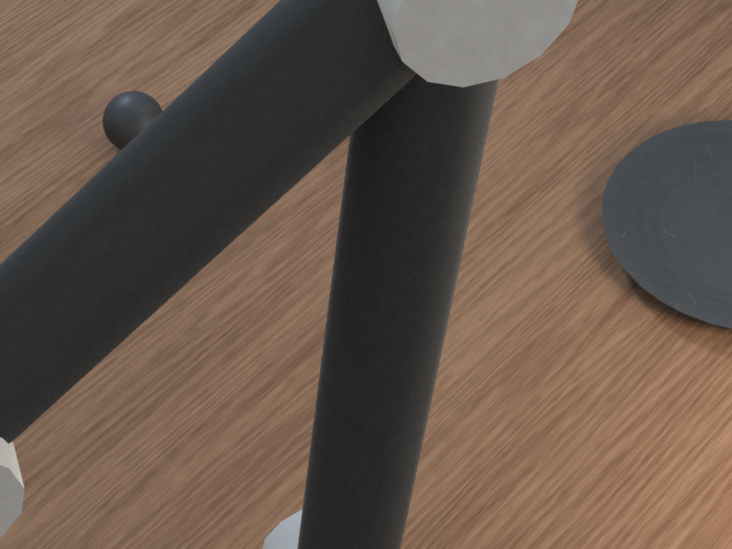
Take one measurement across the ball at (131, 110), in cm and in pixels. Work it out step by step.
Actual size: about 5.3 cm
Edges: (105, 135), (148, 95)
Size in the image = sqrt((148 - 105)^2 + (135 - 95)^2) = 59 px
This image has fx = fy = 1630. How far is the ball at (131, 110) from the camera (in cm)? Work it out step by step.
Depth = focal length * actual size / size in the image = 1630 * 5.3 / 59 = 146.4 cm
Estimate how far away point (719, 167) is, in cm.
149.4
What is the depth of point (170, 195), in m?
0.664
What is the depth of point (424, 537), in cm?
124.3
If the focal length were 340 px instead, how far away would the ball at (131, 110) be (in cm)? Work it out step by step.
Depth = focal length * actual size / size in the image = 340 * 5.3 / 59 = 30.5 cm
